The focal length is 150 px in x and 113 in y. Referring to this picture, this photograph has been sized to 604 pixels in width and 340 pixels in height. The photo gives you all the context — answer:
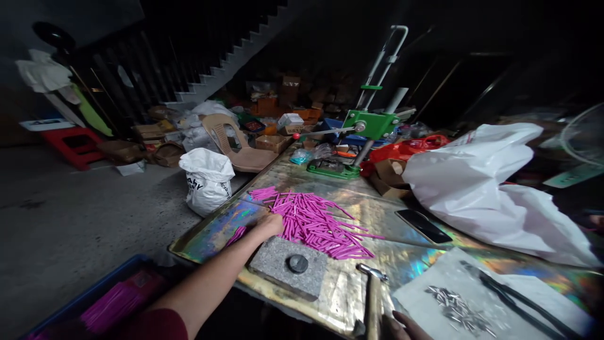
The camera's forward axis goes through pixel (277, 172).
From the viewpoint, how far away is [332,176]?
0.770m

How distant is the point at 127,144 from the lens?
63.24 inches

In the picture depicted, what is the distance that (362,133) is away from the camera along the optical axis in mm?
635

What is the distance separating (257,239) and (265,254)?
57 millimetres

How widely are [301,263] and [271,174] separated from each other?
522 millimetres

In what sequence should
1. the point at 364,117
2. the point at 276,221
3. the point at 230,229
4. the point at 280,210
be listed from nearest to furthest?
the point at 276,221 → the point at 230,229 → the point at 280,210 → the point at 364,117

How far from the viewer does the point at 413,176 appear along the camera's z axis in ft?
1.842

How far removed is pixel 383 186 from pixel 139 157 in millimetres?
2471

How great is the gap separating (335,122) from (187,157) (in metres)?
1.055

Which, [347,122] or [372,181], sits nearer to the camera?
[347,122]

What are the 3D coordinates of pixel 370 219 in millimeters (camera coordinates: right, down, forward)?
(326, 220, 516)

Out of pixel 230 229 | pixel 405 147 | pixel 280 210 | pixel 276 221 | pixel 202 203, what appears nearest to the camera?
pixel 276 221

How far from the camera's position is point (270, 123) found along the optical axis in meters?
3.298

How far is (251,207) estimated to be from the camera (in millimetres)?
544

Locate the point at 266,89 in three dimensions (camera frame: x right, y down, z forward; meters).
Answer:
(-0.305, -2.903, 3.922)

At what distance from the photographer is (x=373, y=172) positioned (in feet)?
2.366

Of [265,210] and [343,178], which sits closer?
[265,210]

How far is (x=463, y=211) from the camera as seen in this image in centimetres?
46.1

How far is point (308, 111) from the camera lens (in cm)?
400.6

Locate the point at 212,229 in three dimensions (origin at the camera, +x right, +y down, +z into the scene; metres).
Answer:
(-0.203, 0.236, 0.453)

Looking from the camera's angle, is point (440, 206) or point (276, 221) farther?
point (440, 206)

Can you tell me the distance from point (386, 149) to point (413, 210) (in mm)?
337

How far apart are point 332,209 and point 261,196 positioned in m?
0.282
